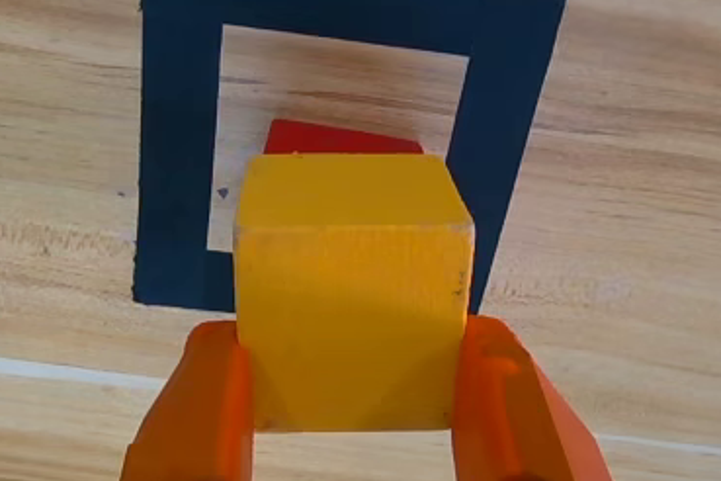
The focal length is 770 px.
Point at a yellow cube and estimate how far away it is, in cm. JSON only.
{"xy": [354, 243], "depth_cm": 12.6}
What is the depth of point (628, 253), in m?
0.22
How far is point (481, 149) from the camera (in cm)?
20.3
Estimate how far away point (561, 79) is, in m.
0.19
